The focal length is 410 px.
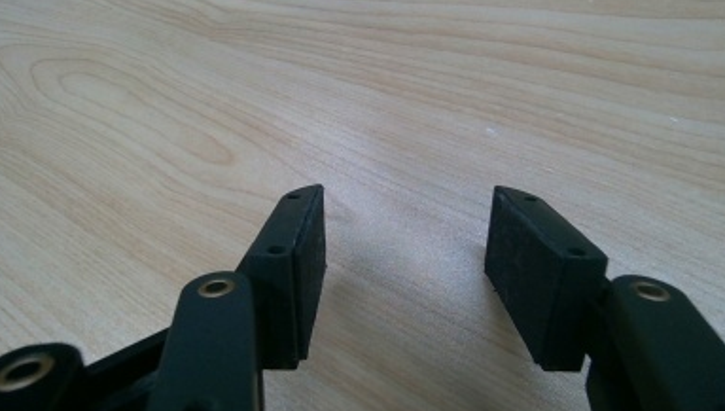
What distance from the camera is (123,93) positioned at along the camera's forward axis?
16.9cm

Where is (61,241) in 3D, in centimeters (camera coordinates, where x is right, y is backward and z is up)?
(-9.7, -13.5, -1.2)

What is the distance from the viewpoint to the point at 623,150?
0.120 meters

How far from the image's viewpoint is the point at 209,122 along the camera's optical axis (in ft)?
0.502

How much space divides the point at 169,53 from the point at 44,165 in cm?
6.6

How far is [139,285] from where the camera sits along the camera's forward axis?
12.2cm

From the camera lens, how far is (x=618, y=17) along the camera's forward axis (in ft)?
0.488

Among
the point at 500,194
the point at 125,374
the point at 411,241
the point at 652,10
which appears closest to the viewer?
the point at 125,374

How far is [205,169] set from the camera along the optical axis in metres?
0.141

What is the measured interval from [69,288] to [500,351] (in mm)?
124

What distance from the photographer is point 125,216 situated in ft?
0.447

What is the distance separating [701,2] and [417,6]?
104mm

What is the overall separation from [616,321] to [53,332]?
140mm

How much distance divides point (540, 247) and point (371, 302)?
1.96 inches

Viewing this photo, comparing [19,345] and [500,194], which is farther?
[19,345]

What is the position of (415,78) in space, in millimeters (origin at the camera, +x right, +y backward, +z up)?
(19, -148, 46)

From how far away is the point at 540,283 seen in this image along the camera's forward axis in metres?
0.073

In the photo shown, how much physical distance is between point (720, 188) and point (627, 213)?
2.7 cm

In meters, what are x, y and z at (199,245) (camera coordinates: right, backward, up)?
(-0.049, -0.126, -0.012)

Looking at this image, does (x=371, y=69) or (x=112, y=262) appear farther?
(x=371, y=69)

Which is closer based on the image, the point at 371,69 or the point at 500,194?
the point at 500,194

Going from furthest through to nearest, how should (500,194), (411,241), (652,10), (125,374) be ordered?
1. (652,10)
2. (411,241)
3. (500,194)
4. (125,374)

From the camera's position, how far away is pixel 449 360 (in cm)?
9.8
